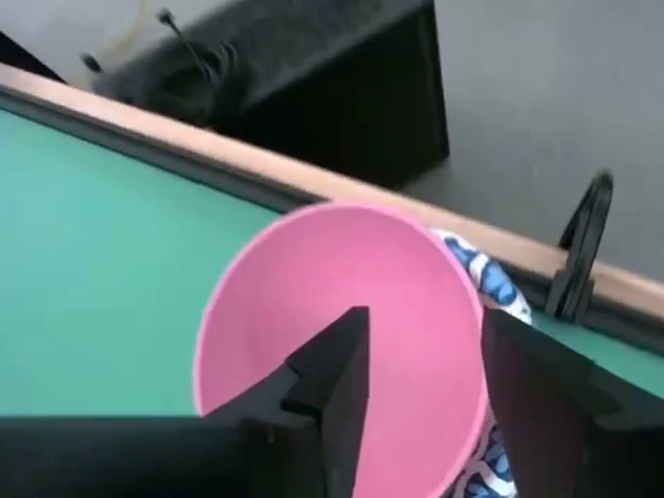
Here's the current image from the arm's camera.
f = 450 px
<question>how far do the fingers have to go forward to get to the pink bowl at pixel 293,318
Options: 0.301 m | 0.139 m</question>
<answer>0.139 m</answer>
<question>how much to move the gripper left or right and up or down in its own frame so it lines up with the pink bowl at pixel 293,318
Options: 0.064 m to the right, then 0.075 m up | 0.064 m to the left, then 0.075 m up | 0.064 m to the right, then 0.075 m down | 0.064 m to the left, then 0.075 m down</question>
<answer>0.064 m to the left, then 0.075 m down</answer>
